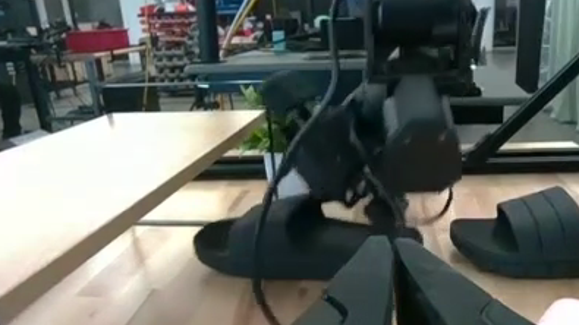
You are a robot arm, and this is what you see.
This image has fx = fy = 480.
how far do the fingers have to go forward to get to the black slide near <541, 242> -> 33.0 centimeters
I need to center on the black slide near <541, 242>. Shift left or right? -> right
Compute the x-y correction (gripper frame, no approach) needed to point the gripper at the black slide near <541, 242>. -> 18.4 centimeters right, 17.2 centimeters down
